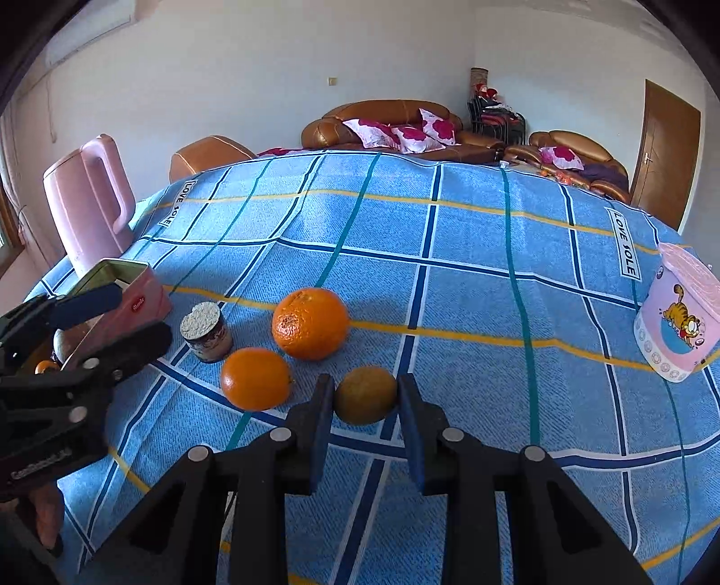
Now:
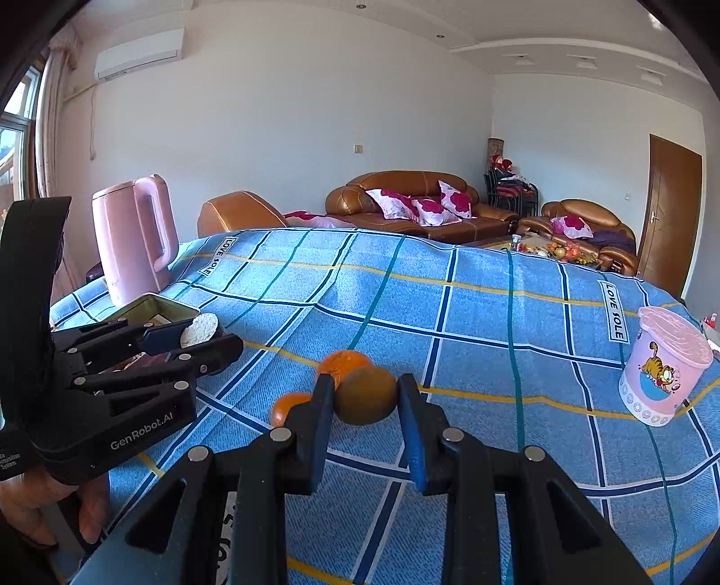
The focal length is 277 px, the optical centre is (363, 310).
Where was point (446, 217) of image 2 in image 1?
[429, 144]
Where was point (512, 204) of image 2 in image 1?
[498, 132]
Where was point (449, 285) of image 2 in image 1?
[434, 203]
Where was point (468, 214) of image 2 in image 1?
[452, 141]
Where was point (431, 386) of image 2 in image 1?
[418, 326]
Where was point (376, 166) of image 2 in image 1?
[353, 97]
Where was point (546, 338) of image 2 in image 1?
[552, 267]
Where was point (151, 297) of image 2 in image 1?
[107, 263]
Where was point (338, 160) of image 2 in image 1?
[311, 94]
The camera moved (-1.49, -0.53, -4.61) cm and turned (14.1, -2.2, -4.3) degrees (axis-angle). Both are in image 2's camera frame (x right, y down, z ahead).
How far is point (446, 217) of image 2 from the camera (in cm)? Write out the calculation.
In image 1: (429, 144)
Lens distortion: too large to triangulate
Estimated depth ≈ 238.7 cm
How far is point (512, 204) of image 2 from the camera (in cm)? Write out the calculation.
In image 1: (498, 132)
Lens distortion: too large to triangulate
Estimated depth ≈ 310.6 cm
